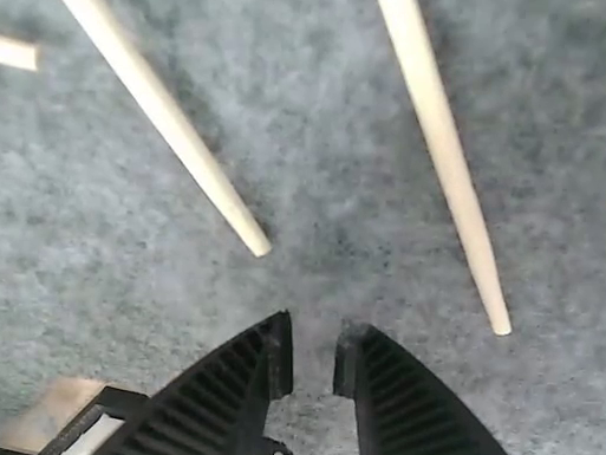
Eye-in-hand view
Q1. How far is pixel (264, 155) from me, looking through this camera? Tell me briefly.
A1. The z-distance from the camera to pixel (264, 155) is 4.3 inches.

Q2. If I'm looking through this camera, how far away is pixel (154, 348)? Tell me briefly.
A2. The camera sees pixel (154, 348) at a depth of 5.8 inches.

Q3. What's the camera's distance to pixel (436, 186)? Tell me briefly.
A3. Looking through the camera, pixel (436, 186) is about 4.2 inches away.

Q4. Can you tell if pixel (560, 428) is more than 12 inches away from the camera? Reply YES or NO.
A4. NO

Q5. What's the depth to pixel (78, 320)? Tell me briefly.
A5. Along the camera's viewing axis, pixel (78, 320) is 5.8 inches out.

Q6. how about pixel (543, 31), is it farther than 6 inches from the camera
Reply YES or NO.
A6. NO

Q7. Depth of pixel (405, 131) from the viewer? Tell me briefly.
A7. Pixel (405, 131) sits 4.0 inches from the camera.

